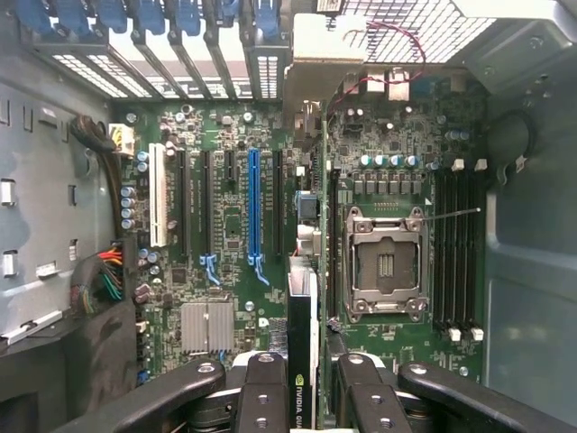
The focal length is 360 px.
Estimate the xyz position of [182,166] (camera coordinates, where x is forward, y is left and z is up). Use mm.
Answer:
(302, 90, 46)

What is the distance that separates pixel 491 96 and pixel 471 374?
0.250 meters

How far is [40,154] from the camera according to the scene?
21.4 cm

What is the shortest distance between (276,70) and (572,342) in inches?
10.32

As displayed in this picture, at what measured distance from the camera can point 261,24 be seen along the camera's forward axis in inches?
7.44

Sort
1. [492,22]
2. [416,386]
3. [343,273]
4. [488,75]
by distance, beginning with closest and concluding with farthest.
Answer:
1. [416,386]
2. [492,22]
3. [488,75]
4. [343,273]

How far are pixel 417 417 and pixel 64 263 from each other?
23.6cm

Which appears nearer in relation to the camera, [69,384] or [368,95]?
[69,384]

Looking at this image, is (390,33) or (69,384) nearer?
(69,384)

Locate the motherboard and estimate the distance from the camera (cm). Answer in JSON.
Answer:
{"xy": [226, 226], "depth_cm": 31.1}

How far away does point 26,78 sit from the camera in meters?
0.201

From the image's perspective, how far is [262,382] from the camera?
3.69 inches

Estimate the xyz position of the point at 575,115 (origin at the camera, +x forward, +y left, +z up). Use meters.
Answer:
(0.221, -0.181, 0.066)

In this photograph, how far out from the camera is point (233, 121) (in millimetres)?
308

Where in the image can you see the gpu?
(303, 298)

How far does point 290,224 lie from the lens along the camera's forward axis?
0.310 meters

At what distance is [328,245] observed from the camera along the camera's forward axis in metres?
0.310

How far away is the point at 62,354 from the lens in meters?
0.196

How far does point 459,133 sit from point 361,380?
0.924ft
